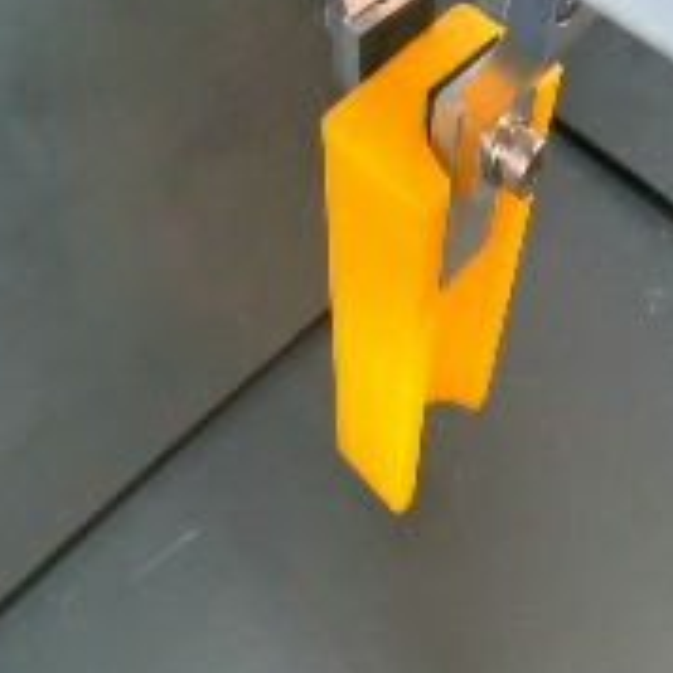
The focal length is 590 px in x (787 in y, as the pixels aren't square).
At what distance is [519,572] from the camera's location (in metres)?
0.23

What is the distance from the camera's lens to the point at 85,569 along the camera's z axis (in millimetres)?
248

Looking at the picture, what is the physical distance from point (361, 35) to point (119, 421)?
17.6 cm

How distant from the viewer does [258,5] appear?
0.896ft

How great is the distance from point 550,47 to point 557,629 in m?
0.18

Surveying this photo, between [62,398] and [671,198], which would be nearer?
[62,398]

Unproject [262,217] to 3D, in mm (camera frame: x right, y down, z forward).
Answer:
(-34, -41, 277)

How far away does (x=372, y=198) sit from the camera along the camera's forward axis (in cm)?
12.0

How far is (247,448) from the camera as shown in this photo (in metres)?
0.27

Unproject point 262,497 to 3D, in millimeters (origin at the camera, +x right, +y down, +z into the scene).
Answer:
(-31, 52, 257)

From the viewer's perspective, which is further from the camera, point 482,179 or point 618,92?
point 618,92

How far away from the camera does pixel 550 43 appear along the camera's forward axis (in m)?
0.10

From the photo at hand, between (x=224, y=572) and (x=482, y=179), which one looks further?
(x=224, y=572)

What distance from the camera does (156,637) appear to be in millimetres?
234

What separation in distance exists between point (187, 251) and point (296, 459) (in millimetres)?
83

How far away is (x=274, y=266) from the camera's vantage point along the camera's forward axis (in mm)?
280

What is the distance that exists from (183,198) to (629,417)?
0.699ft

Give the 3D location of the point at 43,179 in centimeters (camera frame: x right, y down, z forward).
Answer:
(-11.4, -4.6, 23.7)

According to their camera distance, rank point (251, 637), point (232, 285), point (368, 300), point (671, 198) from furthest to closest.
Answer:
point (671, 198), point (232, 285), point (251, 637), point (368, 300)

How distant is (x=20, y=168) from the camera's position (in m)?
0.23

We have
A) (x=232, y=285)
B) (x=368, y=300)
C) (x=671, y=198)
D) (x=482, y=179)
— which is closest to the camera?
(x=482, y=179)

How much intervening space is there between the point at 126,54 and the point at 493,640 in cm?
22.9

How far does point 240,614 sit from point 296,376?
8.6 centimetres
